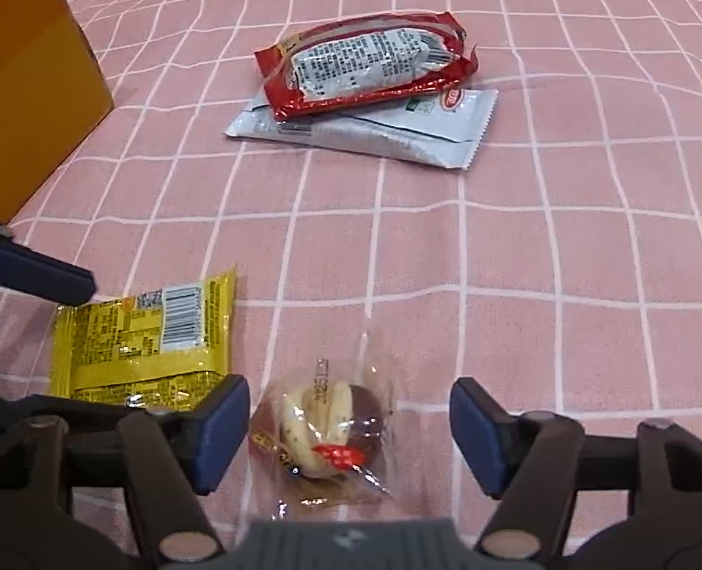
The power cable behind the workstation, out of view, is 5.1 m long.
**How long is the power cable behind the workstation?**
5.1 m

**How far into the scene is the point at (505,21), counting from the camera? Round it.**
0.32 m

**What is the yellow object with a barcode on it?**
It is a sealed packet with printed text on its wrapper.

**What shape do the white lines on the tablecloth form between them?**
Squares, in a grid

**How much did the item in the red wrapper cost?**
The photo doesn't show its price, so I can't tell.

